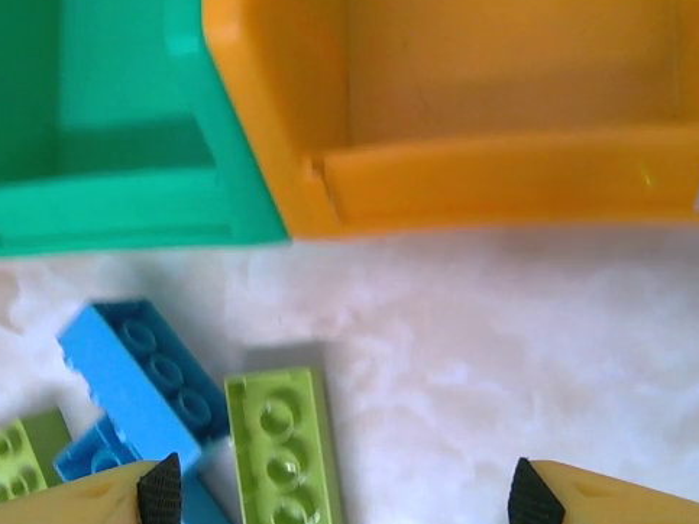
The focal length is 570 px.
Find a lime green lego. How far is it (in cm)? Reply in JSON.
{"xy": [277, 408], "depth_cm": 19.0}
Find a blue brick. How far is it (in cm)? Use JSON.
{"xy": [158, 397], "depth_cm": 17.8}
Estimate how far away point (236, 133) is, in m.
0.139
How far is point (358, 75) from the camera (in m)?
0.191
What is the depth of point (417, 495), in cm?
18.5
